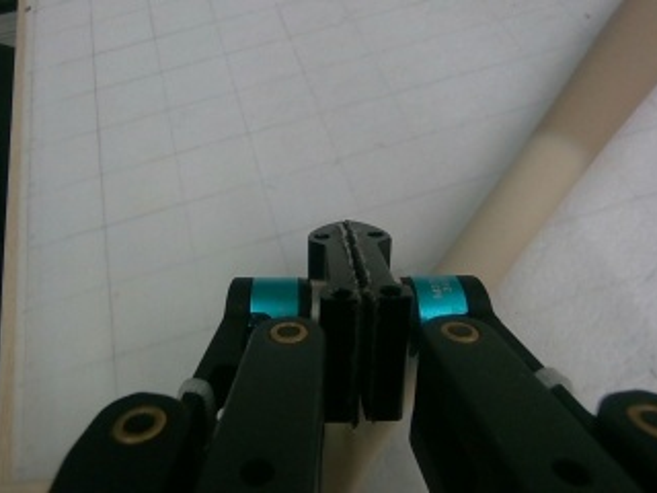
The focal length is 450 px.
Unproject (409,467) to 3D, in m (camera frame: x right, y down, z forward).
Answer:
(0.015, 0.041, 0.084)

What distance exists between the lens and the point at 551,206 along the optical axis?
11.9 centimetres

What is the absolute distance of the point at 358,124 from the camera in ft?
0.455

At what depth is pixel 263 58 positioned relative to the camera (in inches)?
6.08

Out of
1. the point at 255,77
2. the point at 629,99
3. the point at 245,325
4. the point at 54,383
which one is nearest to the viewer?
the point at 245,325

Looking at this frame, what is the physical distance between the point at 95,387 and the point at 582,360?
11.4cm

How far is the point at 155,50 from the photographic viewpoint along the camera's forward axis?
0.160m

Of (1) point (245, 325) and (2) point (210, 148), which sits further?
(2) point (210, 148)

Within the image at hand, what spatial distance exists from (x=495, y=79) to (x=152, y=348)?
130 millimetres

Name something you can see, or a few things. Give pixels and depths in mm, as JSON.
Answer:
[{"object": "spatula handle", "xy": [571, 124], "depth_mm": 125}]

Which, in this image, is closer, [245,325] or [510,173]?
[245,325]

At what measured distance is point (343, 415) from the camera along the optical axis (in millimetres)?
75

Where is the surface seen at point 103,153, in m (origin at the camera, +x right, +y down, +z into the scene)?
(-0.072, -0.030, 0.138)

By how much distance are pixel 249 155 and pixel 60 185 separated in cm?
6.0

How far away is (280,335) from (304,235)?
59 mm

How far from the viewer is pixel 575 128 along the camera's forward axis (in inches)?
4.90

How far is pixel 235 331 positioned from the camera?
2.87 inches

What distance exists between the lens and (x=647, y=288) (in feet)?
0.365
